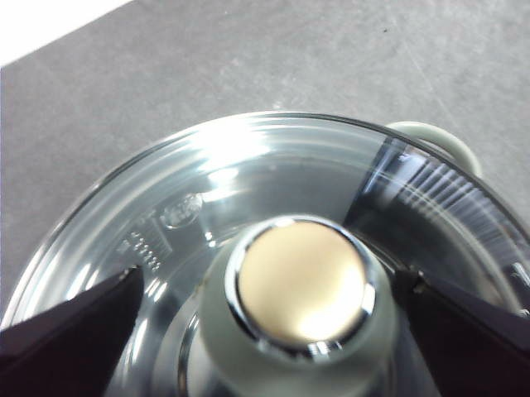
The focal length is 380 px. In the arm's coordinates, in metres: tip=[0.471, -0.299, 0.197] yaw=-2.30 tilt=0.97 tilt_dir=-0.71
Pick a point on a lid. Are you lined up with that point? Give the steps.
Lid: pixel (166, 210)
Spot straight below the gripper: (270, 274)
Error right in the picture ~ -0.058 m
Error up in the picture ~ 0.057 m
Picture right, in the arm's axes = (cos(yaw), sin(yaw)) = (cos(-2.30), sin(-2.30)) = (-0.666, -0.746)
Picture up, in the arm's axes = (-sin(yaw), cos(yaw)) = (0.746, -0.666)
Move = error right * picture right + error up * picture up = -0.058 * (-0.666, -0.746) + 0.057 * (0.746, -0.666) = (0.081, 0.005) m
Goal = tip + move = (0.471, -0.299) + (0.081, 0.005) = (0.552, -0.294) m
Distance to move = sqrt(0.081**2 + 0.005**2) = 0.081 m
Lined up (within 0.02 m)? 0.081 >= 0.02, so no
